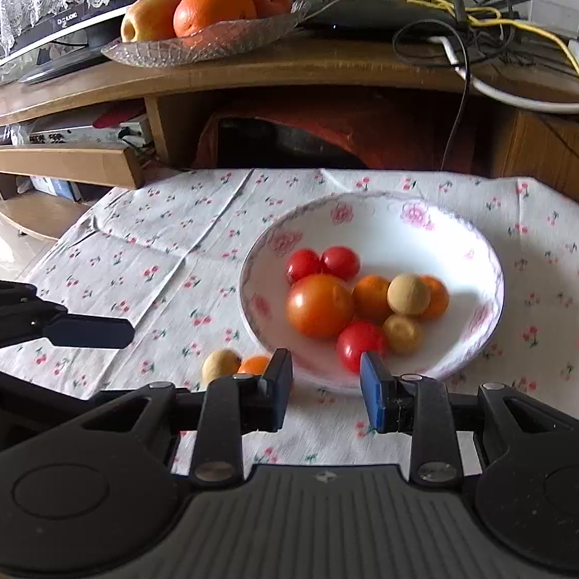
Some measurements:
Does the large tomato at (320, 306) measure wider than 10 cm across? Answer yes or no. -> No
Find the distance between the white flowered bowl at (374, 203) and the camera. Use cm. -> 30.6 cm
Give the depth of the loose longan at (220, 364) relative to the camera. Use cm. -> 21.6 cm
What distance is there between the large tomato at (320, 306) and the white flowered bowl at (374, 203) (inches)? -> 4.8 in
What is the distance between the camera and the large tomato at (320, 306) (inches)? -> 8.7 in
